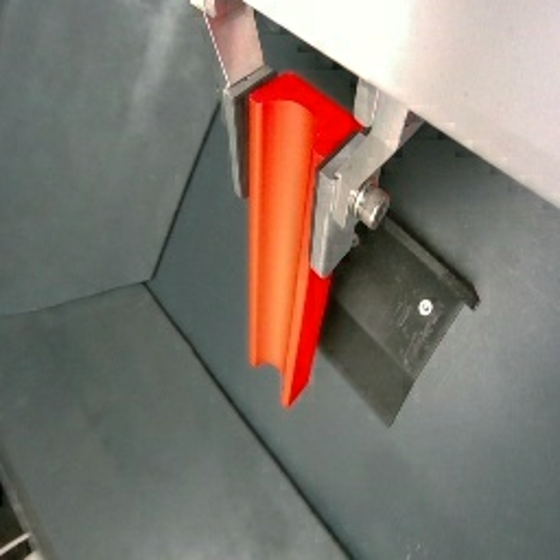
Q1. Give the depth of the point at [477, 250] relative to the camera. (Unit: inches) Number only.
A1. 10.8

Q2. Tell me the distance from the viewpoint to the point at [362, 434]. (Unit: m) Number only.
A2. 0.329

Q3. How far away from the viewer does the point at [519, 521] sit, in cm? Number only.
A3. 27.3

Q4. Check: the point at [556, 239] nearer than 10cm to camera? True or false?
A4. false

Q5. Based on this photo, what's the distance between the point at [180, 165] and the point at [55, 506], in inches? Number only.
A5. 11.8

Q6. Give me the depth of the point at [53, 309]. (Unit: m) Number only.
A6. 0.432

